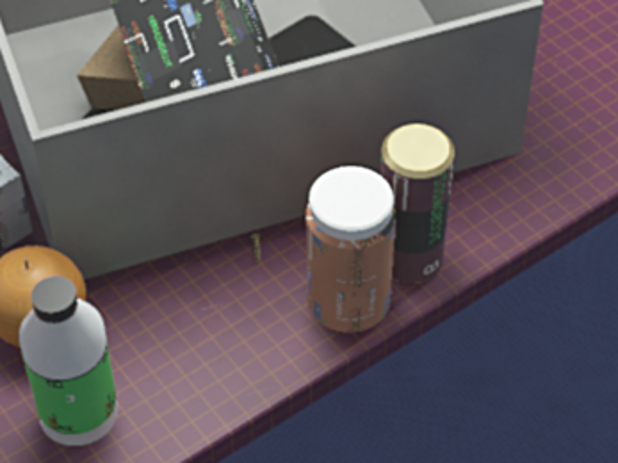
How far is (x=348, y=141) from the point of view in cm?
119.7

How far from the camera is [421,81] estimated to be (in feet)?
3.85

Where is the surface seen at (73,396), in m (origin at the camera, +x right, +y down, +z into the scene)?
(-0.164, 0.115, 1.061)

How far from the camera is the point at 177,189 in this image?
3.825 feet

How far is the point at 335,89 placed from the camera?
114.6 cm

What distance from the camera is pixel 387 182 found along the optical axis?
1.12 metres

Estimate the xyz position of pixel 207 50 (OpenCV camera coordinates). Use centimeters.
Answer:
(-7.8, -13.9, 116.4)

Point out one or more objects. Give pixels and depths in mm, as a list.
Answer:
- can [417, 198]: 1118 mm
- box [182, 2]: 1180 mm

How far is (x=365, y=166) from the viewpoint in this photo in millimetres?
1228

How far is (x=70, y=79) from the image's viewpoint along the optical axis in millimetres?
1343

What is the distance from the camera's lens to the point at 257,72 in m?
1.15
